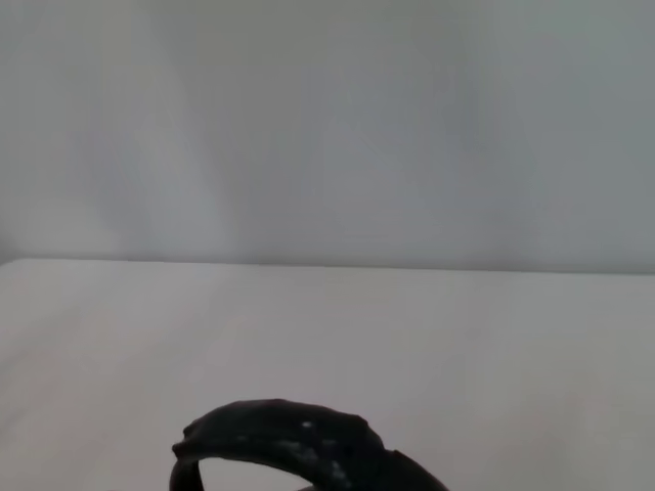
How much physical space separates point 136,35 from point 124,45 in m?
0.020

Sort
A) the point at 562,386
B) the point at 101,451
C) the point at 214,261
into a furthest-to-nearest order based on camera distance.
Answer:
the point at 214,261 > the point at 101,451 > the point at 562,386

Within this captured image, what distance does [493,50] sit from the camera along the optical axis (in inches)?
15.68

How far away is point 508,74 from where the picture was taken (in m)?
0.403

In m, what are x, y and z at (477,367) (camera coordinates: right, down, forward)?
(0.091, 0.077, 0.396)

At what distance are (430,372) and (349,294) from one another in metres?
0.130

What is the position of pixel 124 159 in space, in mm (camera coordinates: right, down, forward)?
(-213, -89, 632)

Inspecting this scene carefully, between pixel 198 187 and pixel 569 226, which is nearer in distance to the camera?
pixel 569 226

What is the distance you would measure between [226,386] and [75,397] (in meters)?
0.142

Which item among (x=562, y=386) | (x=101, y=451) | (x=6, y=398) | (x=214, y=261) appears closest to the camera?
(x=562, y=386)

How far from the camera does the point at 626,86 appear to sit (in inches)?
14.75

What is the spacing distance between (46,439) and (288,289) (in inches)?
8.73

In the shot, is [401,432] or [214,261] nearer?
[401,432]

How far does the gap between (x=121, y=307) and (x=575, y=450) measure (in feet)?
1.511

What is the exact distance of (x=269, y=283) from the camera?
1.890 ft

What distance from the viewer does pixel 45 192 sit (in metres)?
0.736

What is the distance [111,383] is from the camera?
20.18 inches

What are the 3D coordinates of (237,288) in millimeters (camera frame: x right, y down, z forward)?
(-92, 40, 587)

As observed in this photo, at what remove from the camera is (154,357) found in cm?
52.6

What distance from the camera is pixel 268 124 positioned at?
0.519 m

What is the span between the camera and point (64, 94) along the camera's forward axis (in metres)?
0.615

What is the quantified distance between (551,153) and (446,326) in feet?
0.455
